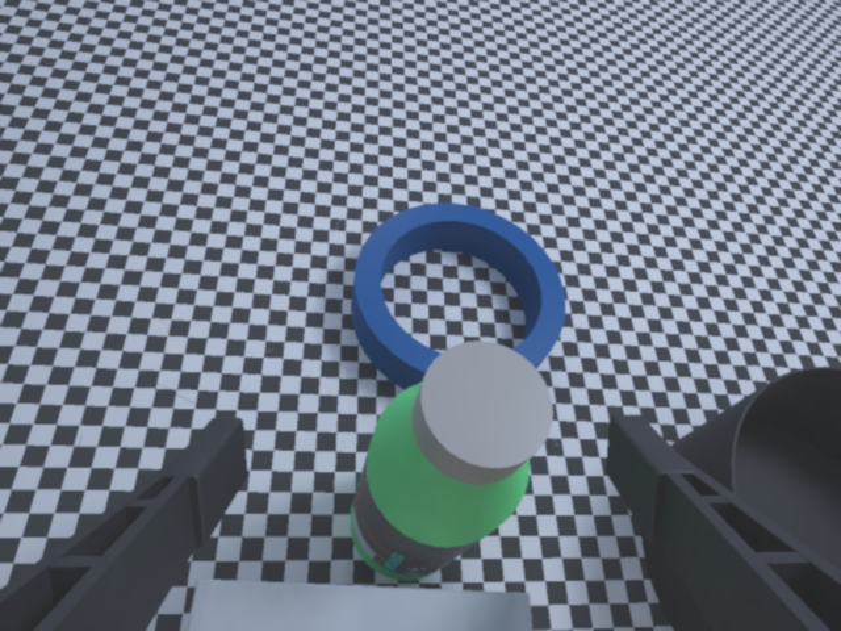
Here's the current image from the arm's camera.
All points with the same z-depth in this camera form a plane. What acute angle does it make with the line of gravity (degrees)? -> Around 57 degrees.
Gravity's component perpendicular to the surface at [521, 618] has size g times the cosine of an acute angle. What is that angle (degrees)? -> Around 0 degrees.
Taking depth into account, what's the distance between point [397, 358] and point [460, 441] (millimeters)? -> Around 121 millimetres.
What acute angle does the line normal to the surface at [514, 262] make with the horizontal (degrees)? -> Around 0 degrees.
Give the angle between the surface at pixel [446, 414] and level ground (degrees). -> Around 0 degrees.
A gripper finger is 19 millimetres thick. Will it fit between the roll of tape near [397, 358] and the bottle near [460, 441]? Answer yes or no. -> Yes.
